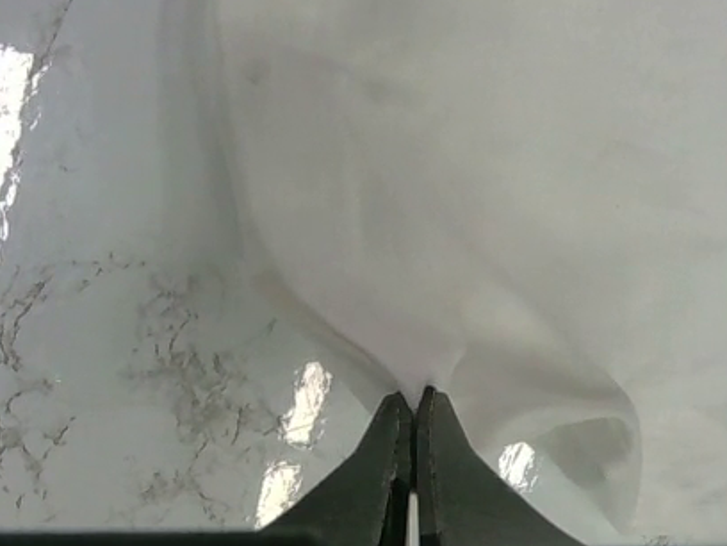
From the camera's viewpoint, is the point at column 679, row 473 closer in than the point at column 642, row 33?
=> No.
The point at column 451, row 347 is how far from the camera in cm? Tell me briefly.
=> 19.5 centimetres, roughly.
Would the point at column 255, row 49 be more than 40 centimetres from the camera in this shot?
=> No.
need distance the point at column 694, row 140 to the point at column 255, row 49
(in cm) Tell me briefly.
=> Estimated: 12.8 centimetres.
